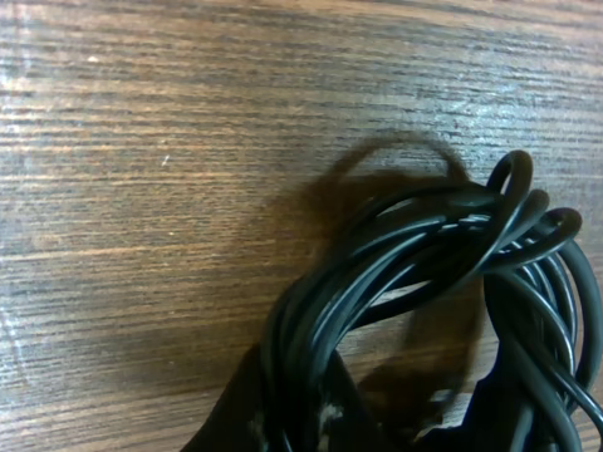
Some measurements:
1. Where along the depth axis is point (315, 96), counting from the camera?
a. 6.4 in
b. 24.8 in
c. 12.6 in
d. 3.3 in
d
2. Checking: how far is point (535, 431) from point (589, 30)?
a. 3.9 in
b. 14.2 in
c. 7.4 in
a
3. Find the depth of point (554, 261).
a. 4.0 in
b. 11.8 in
c. 6.8 in
d. 20.5 in
a
4. What's the distance to point (519, 40) from the camera position?
a. 2.4 in
b. 3.7 in
c. 5.7 in
d. 1.5 in
b
5. How much deeper does point (553, 335) sit in the image than point (146, 268)?
a. 2.5 in
b. 0.8 in
c. 1.2 in
d. 1.7 in
b
6. For this image, determine the depth of point (589, 30).
a. 1.1 in
b. 3.9 in
c. 2.1 in
d. 0.6 in
b
7. quick q: point (535, 431) under 8.5 in from the cam?
a. Yes
b. No
a
